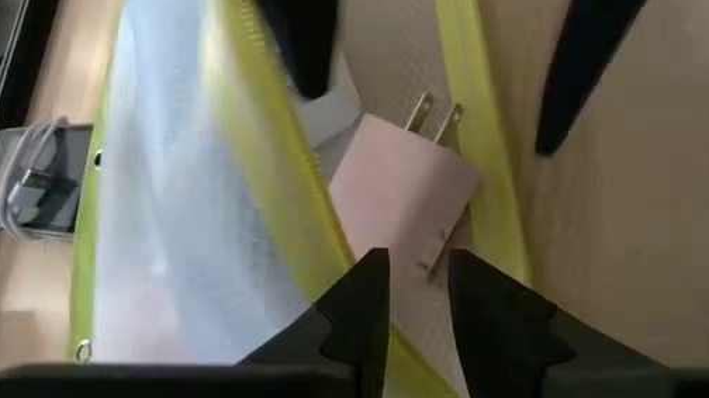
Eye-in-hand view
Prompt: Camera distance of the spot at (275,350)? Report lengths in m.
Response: Roughly 0.060 m.

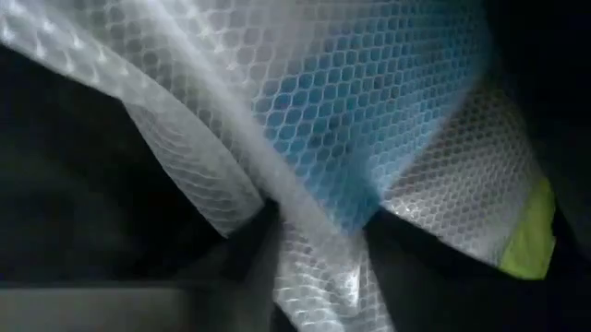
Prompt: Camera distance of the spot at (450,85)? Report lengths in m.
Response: Roughly 0.118 m.

